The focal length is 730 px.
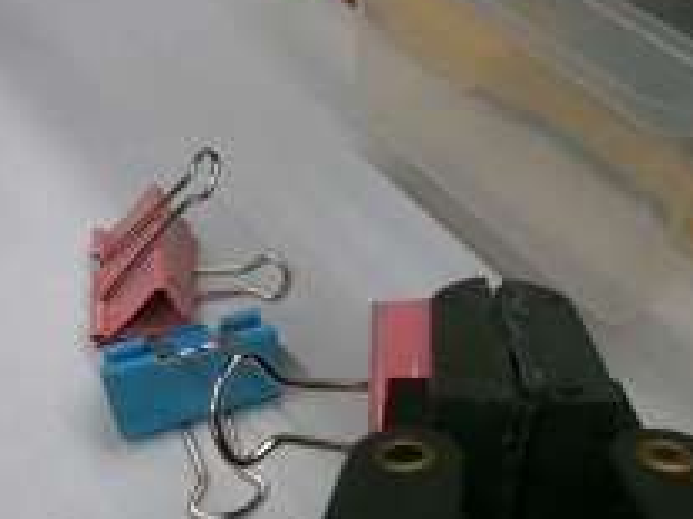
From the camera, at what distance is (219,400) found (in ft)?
0.603

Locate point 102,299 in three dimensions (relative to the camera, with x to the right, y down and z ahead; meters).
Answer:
(-0.065, 0.011, 0.206)

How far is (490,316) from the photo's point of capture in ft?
0.331

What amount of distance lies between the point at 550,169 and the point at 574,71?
0.039 metres

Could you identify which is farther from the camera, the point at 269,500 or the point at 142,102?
the point at 142,102

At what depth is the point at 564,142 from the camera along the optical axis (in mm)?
167

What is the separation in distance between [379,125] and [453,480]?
180 millimetres

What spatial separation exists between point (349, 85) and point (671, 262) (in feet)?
0.537

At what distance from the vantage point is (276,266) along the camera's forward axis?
0.750 feet

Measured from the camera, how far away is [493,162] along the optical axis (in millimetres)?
193

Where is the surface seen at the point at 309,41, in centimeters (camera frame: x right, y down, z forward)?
(-1.5, -9.3, 32.2)

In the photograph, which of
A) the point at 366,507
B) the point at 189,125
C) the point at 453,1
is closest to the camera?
the point at 366,507

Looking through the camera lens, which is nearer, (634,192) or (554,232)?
(634,192)

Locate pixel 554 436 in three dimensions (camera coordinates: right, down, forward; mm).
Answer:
(22, 19, 76)

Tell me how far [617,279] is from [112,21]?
24.7cm

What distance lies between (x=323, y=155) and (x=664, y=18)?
12.3 centimetres

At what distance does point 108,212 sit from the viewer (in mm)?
244

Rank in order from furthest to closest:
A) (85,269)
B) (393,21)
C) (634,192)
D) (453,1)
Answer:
(85,269), (393,21), (453,1), (634,192)

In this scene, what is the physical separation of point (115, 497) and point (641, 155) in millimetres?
142

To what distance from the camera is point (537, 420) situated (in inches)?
3.02

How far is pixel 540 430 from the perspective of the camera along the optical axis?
0.250 ft

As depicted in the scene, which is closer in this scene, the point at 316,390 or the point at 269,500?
the point at 269,500

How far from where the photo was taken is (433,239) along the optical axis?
24.0cm
